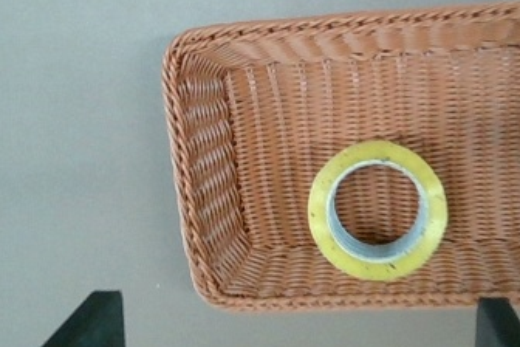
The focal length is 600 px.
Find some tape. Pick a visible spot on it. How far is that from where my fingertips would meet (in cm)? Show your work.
Where the fingertips would meet: at (301, 329), depth ≈ 16.4 cm
Tape: at (381, 262), depth ≈ 48.8 cm
Ahead = object depth − fingertip depth = 48.8 − 16.4 = 32.4 cm
Right of the fingertips ≈ 4.5 cm
Down from the fingertips ≈ 6.8 cm
Distance = √(ahead² + right² + down²) = √(32.4² + 4.5² + 6.8²) = 33.4 cm
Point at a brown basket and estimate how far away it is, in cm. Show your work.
Pixel: (491, 89)
Edges: (380, 13), (397, 305)
Size in pixels = √((397 − 380)² + (305 − 13)²) = 292 px
Actual size ≈ 24.2 cm
Distance = focal length × actual size / size in pixels = 600 × 24.2 / 292 = 49.7 cm
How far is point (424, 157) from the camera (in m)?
0.539
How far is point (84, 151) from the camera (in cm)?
57.3
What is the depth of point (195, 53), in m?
0.497
